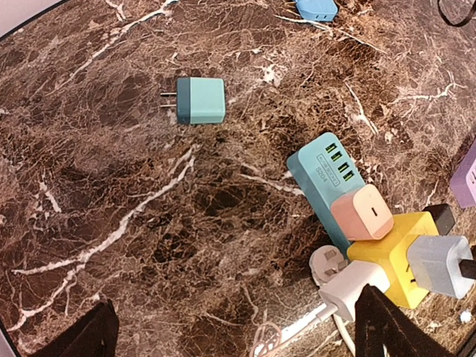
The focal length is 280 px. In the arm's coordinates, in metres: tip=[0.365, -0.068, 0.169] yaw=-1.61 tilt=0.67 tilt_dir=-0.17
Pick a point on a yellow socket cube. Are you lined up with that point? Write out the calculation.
Yellow socket cube: pixel (388, 251)
Going straight down, the gripper lands at: (204, 271)
Offset right in the image ≈ 0.129 m
Offset up in the image ≈ 0.013 m
Image right, in the arm's axes = (cos(yaw), sin(yaw)) = (cos(-1.61), sin(-1.61)) = (-0.039, -0.999)
Image up, in the arm's axes = (-sin(yaw), cos(yaw)) = (0.999, -0.039)
Move = offset right * image right + offset up * image up = 0.129 * (-0.039, -0.999) + 0.013 * (0.999, -0.039) = (0.008, -0.129) m
Target = tip + move = (0.365, -0.068) + (0.008, -0.129) = (0.373, -0.197) m
Length of the move = sqrt(0.008^2 + (-0.129)^2) = 0.129 m
Lined up (within 0.02 m)? 0.129 >= 0.02, so no
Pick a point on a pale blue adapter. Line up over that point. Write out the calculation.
Pale blue adapter: pixel (323, 168)
Going straight down, the gripper lands at: (204, 271)
Offset right in the image ≈ 0.107 m
Offset up in the image ≈ 0.089 m
Image right, in the arm's axes = (cos(yaw), sin(yaw)) = (cos(-1.61), sin(-1.61)) = (-0.039, -0.999)
Image up, in the arm's axes = (-sin(yaw), cos(yaw)) = (0.999, -0.039)
Move = offset right * image right + offset up * image up = 0.107 * (-0.039, -0.999) + 0.089 * (0.999, -0.039) = (0.085, -0.110) m
Target = tip + move = (0.365, -0.068) + (0.085, -0.110) = (0.450, -0.178) m
Length of the move = sqrt(0.085^2 + (-0.110)^2) = 0.139 m
Already lined up (within 0.02 m)? 0.139 >= 0.02, so no
